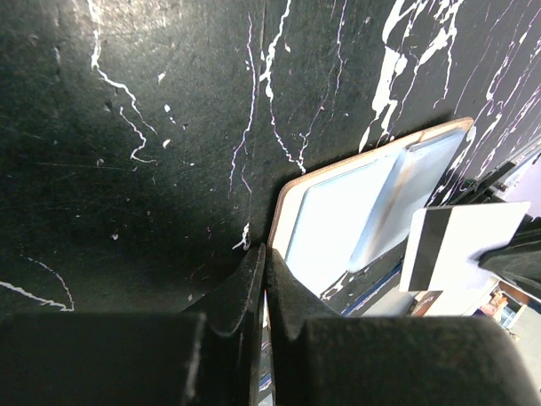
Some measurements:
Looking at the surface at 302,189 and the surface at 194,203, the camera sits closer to the surface at 194,203.
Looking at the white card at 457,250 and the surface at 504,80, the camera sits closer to the white card at 457,250.
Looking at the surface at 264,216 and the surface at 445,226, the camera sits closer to the surface at 264,216.
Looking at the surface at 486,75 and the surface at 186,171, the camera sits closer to the surface at 186,171.
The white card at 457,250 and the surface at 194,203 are 159mm apart.
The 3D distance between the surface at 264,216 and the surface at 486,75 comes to 172mm.
